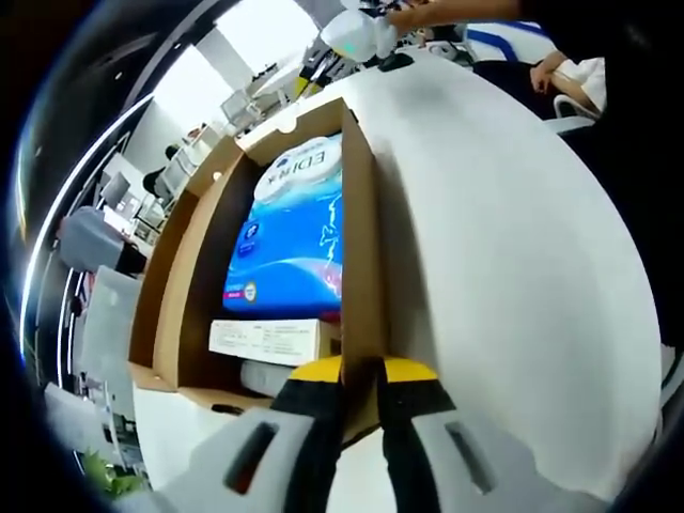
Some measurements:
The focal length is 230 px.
The small white carton at x=266, y=340 from the brown shoe box at x=188, y=279, distance? I need it in cm.
12.1 cm
The small white carton at x=266, y=340 is how far from the camera? I need it in cm.
12.5 cm
Give the 3D distance separating the point at x=237, y=109 and the blue soft tissue pack at x=294, y=242. I need it in cm.
338.2 cm
